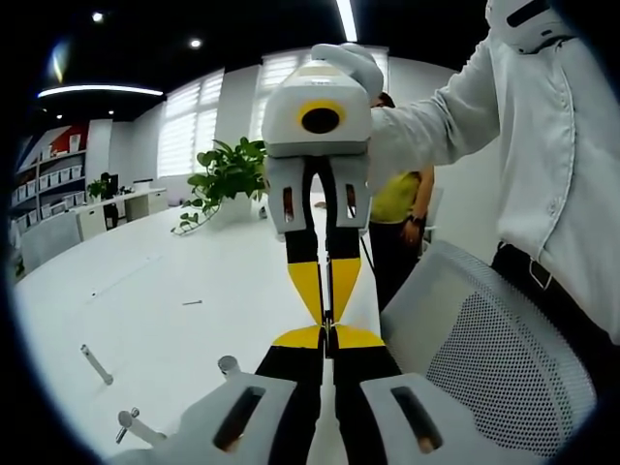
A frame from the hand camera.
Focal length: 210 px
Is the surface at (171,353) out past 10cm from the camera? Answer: yes
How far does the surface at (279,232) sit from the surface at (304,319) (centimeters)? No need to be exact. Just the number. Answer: 21
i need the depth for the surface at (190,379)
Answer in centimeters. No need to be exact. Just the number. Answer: 16
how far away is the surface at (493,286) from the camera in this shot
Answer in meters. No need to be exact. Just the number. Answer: 0.16
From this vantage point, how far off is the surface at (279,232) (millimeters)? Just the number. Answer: 139
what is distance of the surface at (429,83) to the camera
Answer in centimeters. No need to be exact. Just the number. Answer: 172
